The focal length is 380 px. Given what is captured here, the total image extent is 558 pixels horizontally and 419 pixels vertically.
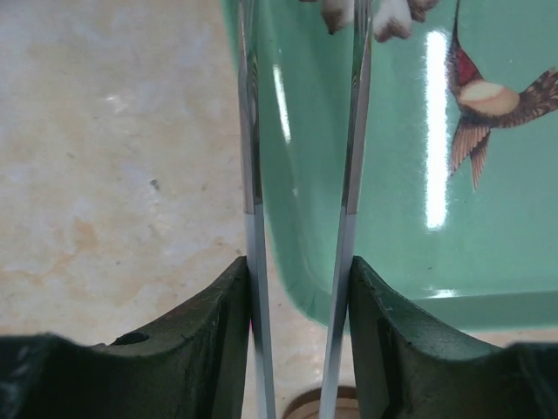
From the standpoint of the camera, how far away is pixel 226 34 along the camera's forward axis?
16.3 centimetres

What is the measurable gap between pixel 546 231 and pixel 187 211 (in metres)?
0.183

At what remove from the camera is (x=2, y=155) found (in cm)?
20.7

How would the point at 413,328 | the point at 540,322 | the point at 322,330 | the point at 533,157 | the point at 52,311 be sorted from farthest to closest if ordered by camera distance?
the point at 52,311
the point at 322,330
the point at 540,322
the point at 533,157
the point at 413,328

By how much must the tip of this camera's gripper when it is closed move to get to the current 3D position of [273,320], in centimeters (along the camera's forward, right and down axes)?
(8.1, -1.2, 4.6)

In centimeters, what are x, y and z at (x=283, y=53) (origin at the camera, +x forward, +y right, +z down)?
(15.9, 0.2, -6.6)

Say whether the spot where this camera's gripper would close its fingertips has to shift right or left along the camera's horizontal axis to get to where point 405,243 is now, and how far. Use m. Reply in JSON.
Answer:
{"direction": "right", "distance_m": 0.056}

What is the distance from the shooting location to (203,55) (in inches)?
6.65

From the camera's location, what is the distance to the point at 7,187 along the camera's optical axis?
0.708ft

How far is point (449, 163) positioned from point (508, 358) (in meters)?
0.149

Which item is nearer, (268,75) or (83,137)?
(268,75)

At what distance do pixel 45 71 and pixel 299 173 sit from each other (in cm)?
12.7

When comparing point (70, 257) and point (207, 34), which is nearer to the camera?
point (207, 34)

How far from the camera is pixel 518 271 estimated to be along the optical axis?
0.186 metres

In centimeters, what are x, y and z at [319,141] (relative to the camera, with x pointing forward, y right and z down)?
(17.4, 1.9, -3.1)

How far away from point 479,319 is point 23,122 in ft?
0.828

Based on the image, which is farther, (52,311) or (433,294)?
(52,311)

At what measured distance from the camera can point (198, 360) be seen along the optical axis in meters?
0.065

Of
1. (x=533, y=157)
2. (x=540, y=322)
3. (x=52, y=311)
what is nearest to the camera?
(x=533, y=157)

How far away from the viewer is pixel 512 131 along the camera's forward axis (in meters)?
0.157

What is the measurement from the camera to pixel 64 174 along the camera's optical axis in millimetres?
207

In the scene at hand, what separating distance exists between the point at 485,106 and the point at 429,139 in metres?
0.026

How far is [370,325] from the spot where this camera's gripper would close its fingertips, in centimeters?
6.2

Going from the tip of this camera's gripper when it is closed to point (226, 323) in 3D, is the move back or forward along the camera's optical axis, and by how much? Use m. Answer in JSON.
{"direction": "back", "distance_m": 0.061}

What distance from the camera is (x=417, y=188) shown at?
0.175 meters

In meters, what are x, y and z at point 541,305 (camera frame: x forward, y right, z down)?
(0.186, 0.139, 0.050)

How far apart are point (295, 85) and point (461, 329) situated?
14.8 centimetres
